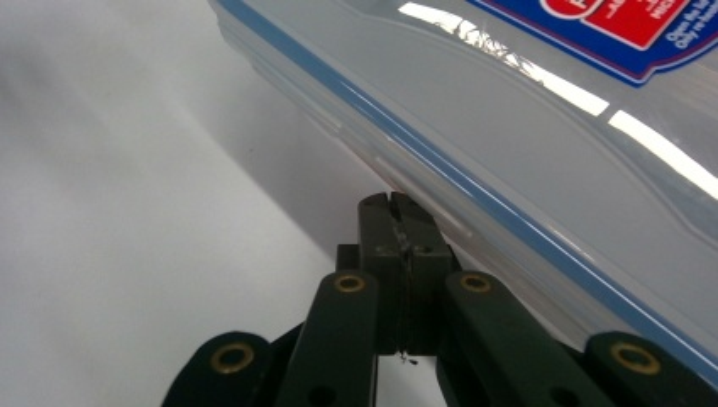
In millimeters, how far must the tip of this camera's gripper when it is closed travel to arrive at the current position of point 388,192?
32

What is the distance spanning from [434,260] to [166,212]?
11.5 cm

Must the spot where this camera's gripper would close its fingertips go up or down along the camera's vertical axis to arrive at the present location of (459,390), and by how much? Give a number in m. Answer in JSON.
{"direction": "down", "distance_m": 0.026}

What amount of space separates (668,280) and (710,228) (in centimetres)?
2.5

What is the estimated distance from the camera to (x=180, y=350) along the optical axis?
0.124m

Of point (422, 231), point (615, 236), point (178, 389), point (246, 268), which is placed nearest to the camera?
point (178, 389)

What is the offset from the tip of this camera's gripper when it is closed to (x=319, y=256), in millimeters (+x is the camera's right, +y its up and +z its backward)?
(-23, -13, -23)

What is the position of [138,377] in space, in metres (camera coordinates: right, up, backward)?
(-0.073, -0.057, -0.120)

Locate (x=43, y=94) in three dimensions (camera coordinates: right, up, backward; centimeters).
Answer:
(-15.1, 5.2, -17.5)

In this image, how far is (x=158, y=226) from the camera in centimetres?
14.3

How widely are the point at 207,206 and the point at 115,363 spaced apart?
62 millimetres

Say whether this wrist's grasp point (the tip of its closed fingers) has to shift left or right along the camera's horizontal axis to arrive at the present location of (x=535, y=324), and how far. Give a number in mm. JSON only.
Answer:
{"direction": "right", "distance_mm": 20}

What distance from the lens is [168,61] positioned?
0.594 feet

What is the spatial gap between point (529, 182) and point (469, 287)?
0.067 meters

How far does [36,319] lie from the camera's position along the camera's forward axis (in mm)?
129

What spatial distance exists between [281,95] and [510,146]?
0.101 meters

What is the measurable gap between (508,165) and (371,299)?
3.25 inches

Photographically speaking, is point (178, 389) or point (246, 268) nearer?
point (178, 389)

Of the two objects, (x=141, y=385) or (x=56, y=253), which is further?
(x=56, y=253)

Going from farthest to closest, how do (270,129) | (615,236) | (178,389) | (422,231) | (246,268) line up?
(270,129)
(246,268)
(615,236)
(422,231)
(178,389)

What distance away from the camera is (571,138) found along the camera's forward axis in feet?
0.430

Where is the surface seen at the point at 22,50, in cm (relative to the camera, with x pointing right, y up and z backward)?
(-17.2, 7.8, -18.8)

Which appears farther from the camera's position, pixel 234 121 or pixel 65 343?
pixel 234 121

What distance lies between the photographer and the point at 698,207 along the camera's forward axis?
113 millimetres

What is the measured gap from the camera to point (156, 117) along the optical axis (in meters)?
0.166

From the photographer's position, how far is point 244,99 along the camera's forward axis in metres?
0.169

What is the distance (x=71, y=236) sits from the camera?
14.2 cm
